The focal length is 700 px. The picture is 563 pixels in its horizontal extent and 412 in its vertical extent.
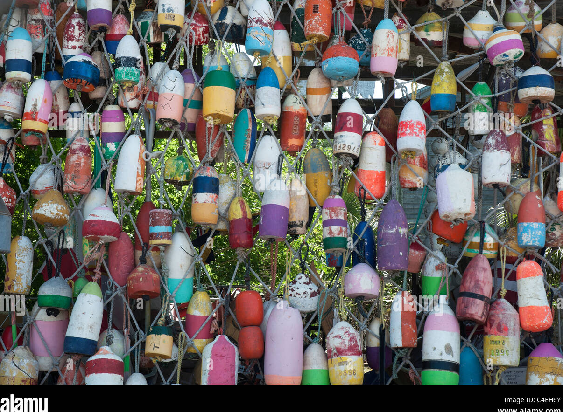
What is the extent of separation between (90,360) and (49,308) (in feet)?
1.64

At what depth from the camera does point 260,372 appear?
13.2 feet

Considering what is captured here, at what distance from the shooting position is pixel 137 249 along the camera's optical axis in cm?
415

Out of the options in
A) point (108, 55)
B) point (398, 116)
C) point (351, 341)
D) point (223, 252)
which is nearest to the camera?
point (351, 341)

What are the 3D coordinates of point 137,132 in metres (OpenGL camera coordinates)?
(-0.86, 0.44, -4.19)

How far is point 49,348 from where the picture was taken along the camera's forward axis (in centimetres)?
401

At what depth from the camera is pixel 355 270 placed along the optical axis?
384cm

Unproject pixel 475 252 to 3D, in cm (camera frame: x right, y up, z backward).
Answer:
(112, -27, -403)

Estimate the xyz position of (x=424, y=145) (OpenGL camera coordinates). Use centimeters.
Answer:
(84, 35, -408)

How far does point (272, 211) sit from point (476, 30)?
1.70m

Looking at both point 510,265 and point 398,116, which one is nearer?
point 510,265

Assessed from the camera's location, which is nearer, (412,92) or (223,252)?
(412,92)

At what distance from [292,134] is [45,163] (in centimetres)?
158

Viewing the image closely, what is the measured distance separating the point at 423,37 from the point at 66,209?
7.87 feet

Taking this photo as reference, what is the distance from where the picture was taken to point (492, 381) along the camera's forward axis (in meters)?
3.79

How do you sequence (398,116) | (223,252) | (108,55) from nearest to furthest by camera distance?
1. (108,55)
2. (398,116)
3. (223,252)

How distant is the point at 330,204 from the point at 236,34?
49.9 inches

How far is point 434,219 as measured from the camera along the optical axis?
409cm

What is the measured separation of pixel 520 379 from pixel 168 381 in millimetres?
2035

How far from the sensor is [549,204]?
411 centimetres

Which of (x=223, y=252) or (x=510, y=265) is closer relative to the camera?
(x=510, y=265)

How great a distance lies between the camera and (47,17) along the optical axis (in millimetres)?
4430

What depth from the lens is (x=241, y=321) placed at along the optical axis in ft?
12.9
